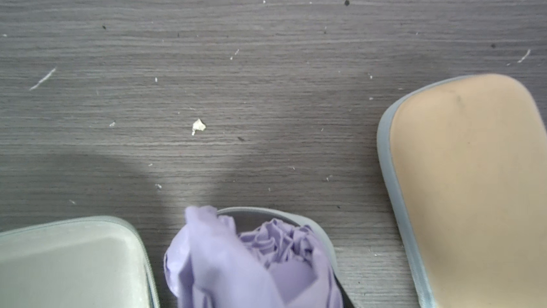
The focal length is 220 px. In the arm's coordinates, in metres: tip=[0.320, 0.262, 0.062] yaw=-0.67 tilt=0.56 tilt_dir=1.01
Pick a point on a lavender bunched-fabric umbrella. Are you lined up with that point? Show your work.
Lavender bunched-fabric umbrella: at (254, 288)
Going straight down, the gripper lands at: (284, 241)
Offset right in the image ~ -0.006 m
Offset up in the image ~ 0.008 m (measured parallel to the ground, though from here the point appears below the landing spot)
Image right, in the arm's axes = (cos(yaw), sin(yaw)) = (cos(-0.67), sin(-0.67)) = (0.784, -0.621)
Image up, in the arm's axes = (-sin(yaw), cos(yaw)) = (0.621, 0.784)
Move = offset right * image right + offset up * image up = -0.006 * (0.784, -0.621) + 0.008 * (0.621, 0.784) = (0.000, 0.010) m
Target = tip + move = (0.320, 0.262) + (0.000, 0.010) = (0.320, 0.272) m
Distance to move = sqrt(0.000**2 + 0.010**2) = 0.010 m
Lined up (within 0.02 m)? 0.010 < 0.02, so yes
